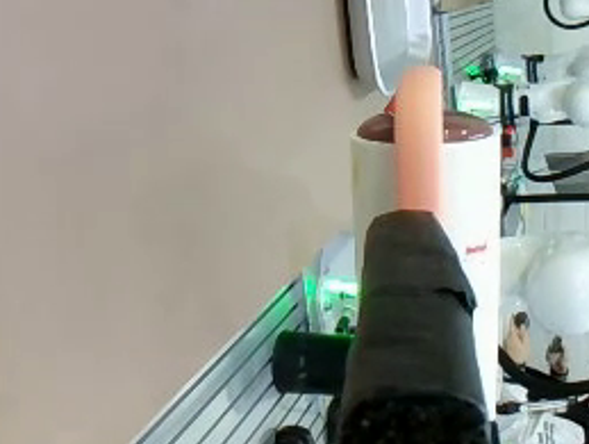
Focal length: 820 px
> What's the distance to point (87, 128) from the camera position?
A: 153 millimetres B: 93 millimetres C: 420 millimetres D: 253 millimetres
C
> Does point (146, 354) lie farther from the camera than point (271, 181)?
A: No B: Yes
A
> Which one is more in the foreground, point (12, 190) or point (178, 360)?
A: point (178, 360) B: point (12, 190)
B
